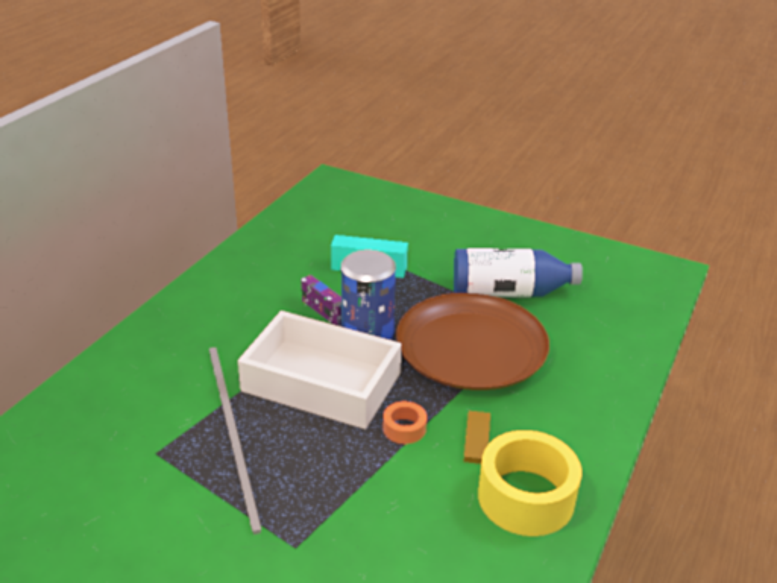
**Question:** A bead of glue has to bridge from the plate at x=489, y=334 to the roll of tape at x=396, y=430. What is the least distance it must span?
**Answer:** 5 cm

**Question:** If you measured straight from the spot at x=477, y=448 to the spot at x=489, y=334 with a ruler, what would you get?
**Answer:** 21 cm

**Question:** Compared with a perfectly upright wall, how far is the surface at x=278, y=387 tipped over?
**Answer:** 0°

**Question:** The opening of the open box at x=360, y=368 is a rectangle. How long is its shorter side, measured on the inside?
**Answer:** 9 cm

